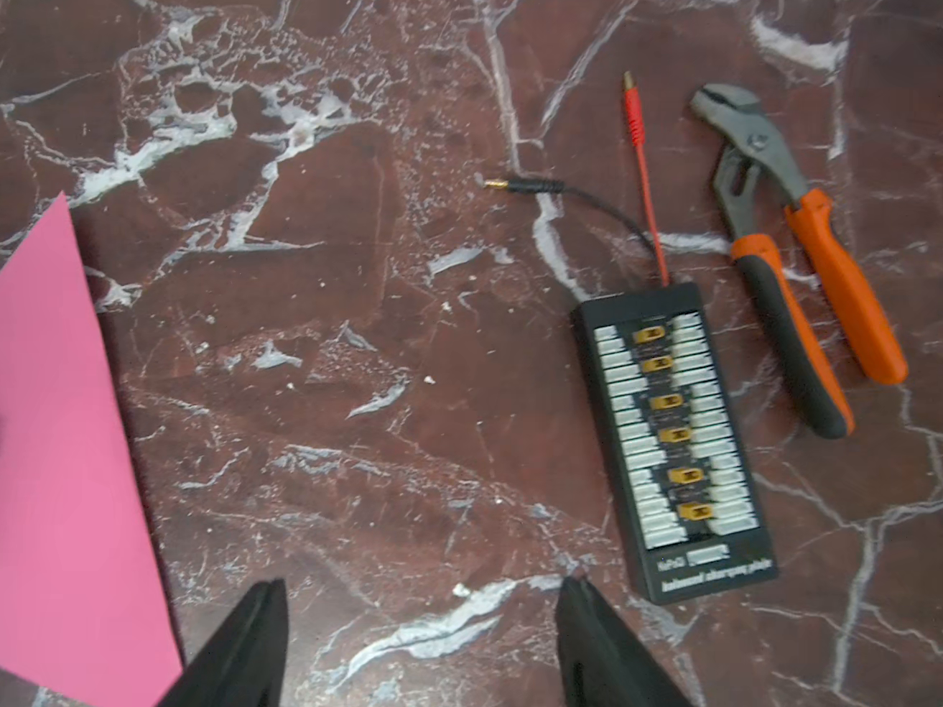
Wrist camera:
Query: Set the gripper width for the small circuit board at [697, 537]: how wide is it? Reply in plain English.
Result: The small circuit board at [697, 537]: about 0.070 m.
Query: The small circuit board at [697, 537] is how far from the paper at [31, 579]? Reply in plain English.
Result: Close to 0.329 m.
